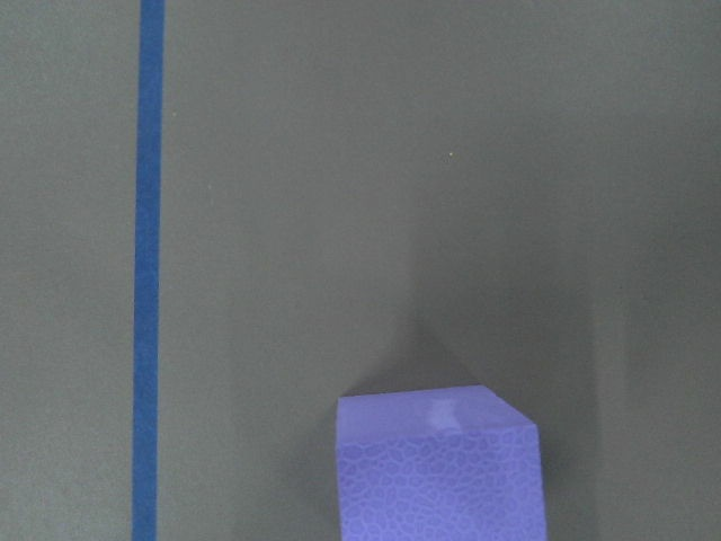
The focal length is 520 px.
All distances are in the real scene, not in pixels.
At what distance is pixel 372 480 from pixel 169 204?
137mm

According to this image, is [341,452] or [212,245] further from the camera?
[212,245]

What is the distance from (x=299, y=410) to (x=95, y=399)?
85mm

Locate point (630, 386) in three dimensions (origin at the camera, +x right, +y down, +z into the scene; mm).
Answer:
(113, 47, 219)

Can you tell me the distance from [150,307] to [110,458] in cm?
6.5

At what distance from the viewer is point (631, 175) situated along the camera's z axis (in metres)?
0.220

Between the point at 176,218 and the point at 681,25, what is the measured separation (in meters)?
0.229

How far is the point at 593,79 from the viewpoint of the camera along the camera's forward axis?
221 mm

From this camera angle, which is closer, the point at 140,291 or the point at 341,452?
the point at 341,452

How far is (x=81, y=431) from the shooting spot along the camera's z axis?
0.216 meters

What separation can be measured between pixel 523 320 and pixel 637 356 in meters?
0.050

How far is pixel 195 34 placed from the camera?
8.62 inches

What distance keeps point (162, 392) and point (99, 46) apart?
14.7 centimetres

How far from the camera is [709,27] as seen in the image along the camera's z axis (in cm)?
22.2

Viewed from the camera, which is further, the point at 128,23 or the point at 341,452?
the point at 128,23

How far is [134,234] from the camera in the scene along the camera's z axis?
0.713 ft

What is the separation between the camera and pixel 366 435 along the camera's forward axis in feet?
0.539

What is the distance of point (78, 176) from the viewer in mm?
217

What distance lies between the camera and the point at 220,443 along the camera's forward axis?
0.217 m

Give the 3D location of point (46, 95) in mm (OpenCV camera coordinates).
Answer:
(-131, -74, 218)

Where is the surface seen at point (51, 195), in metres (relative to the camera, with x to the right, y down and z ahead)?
(-0.129, -0.032, 0.217)
